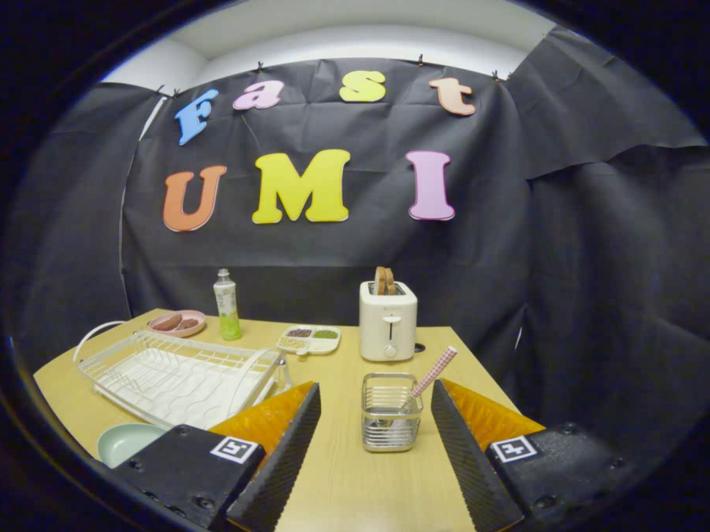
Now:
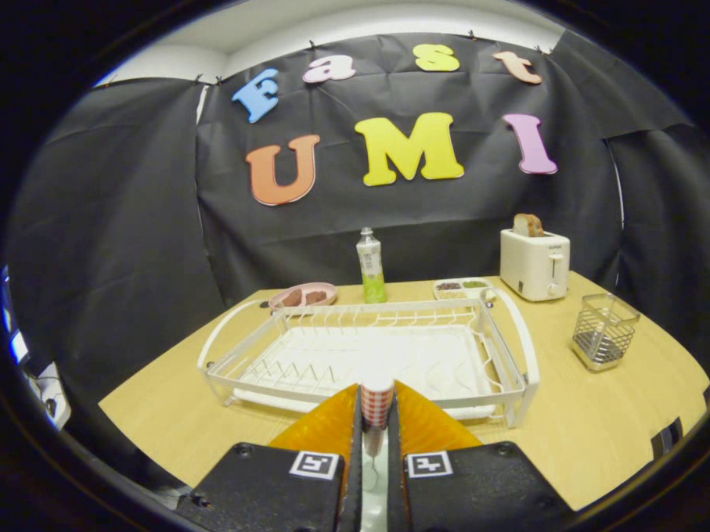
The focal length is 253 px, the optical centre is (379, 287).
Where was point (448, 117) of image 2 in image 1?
[347, 155]
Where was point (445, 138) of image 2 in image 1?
[336, 178]
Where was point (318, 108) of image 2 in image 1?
[235, 137]
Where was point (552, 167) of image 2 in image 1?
[448, 213]
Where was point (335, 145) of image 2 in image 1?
[236, 178]
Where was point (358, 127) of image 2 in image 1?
[258, 161]
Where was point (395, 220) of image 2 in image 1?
[274, 260]
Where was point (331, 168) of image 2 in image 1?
[229, 201]
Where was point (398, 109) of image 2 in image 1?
[300, 144]
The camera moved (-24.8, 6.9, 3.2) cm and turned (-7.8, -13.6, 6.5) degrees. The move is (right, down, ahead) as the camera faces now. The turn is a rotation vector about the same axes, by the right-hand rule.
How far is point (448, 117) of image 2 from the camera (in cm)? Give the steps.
Same point in image 1: (347, 155)
Lens distortion: too large to triangulate
Depth by eye ~ 66.7 cm
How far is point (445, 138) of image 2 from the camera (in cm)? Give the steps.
Same point in image 1: (336, 178)
Lens distortion: too large to triangulate
Depth by eye ~ 70.2 cm
